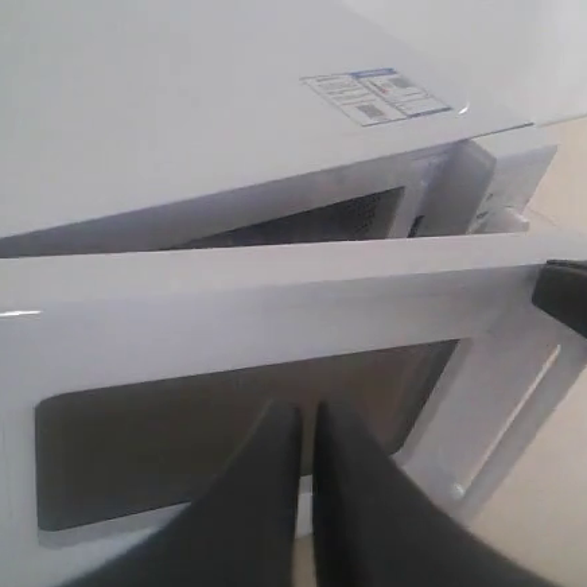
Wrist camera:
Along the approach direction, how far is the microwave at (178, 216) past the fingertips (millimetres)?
Around 202 millimetres to go.
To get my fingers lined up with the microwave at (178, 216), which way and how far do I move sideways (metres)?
That's 0.067 metres left.
